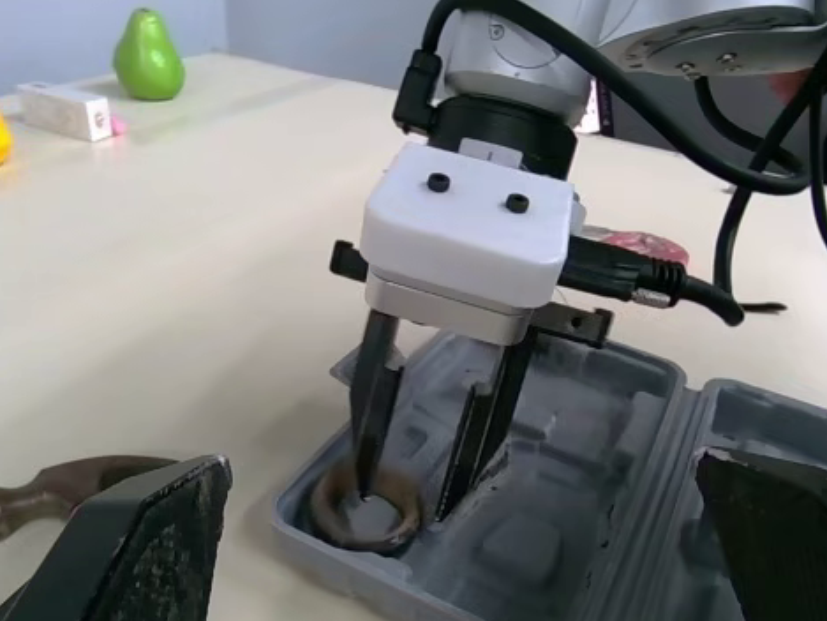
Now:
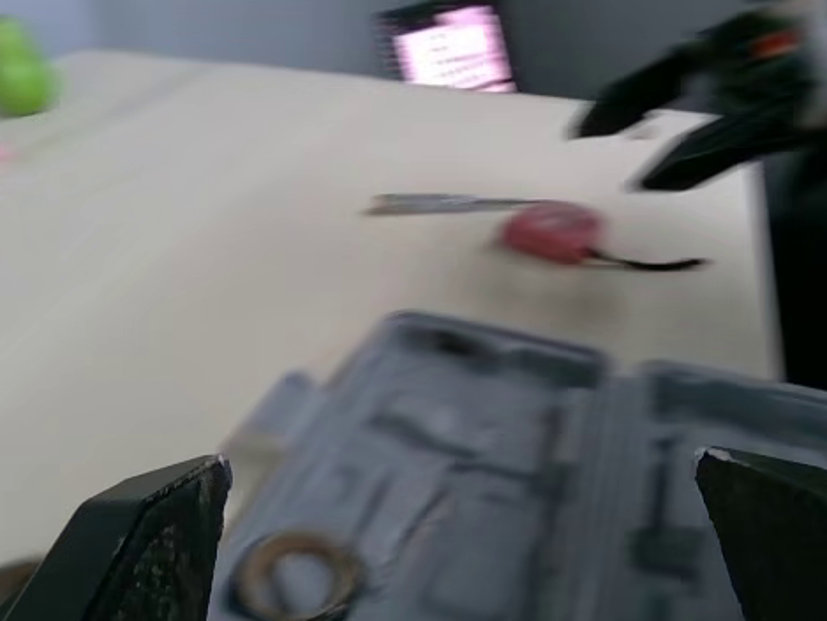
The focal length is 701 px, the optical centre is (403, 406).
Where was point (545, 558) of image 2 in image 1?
[598, 531]
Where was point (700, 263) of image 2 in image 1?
[783, 308]
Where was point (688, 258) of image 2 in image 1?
[772, 302]
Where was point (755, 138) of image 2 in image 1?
moved
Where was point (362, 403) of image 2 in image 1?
[438, 376]
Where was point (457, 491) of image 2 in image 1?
[517, 465]
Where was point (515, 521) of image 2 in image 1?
[572, 498]
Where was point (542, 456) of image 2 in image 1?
[601, 447]
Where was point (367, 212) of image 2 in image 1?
hidden
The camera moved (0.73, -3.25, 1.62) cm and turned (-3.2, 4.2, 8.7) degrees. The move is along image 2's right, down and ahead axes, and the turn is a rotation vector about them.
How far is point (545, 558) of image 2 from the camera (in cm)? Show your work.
Match in image 1: (598, 531)
Lens distortion: small
Without the rotation = (598, 531) rotated by (3.2, -4.2, -8.7) degrees = (556, 463)
Parallax in y = 463 - 558 = -95 px
Pixels from centre = 463 - 406 = 57 px
Depth = (focal length * move down - pixels from centre * move ahead) / parallax = (701 * (-3.25) - 57 * 1.62) / (-95) = (-2278.25 - 92.34) / (-95) = -2370.59 / (-95) = 25.0 cm
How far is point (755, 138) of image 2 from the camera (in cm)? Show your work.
Match in image 1: it moved, so can't triangulate
Depth by eye ~ 32.3 cm
